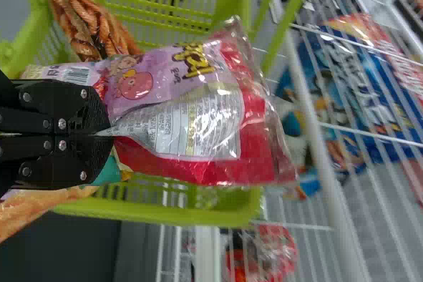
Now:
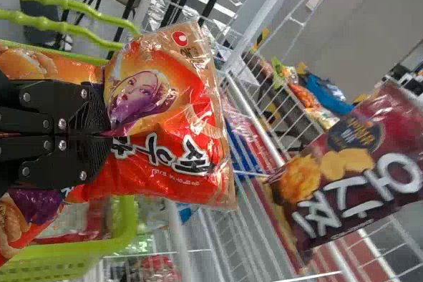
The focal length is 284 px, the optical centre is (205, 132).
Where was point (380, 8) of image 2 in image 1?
out of view
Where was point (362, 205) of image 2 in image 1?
out of view
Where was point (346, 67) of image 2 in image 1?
out of view
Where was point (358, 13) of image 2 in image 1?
out of view
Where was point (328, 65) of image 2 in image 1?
out of view
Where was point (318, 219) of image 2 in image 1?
out of view
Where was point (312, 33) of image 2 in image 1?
out of view
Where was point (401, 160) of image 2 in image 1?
out of view
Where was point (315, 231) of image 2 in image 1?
out of view
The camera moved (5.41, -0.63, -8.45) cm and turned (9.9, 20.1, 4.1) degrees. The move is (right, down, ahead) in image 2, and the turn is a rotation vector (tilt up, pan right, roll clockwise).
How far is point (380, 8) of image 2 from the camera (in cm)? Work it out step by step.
Same point in image 1: out of view, so can't triangulate
Depth by eye ≈ 177.0 cm
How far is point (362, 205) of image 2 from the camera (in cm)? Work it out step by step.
Same point in image 1: out of view, so can't triangulate
Depth by eye ≈ 33.5 cm
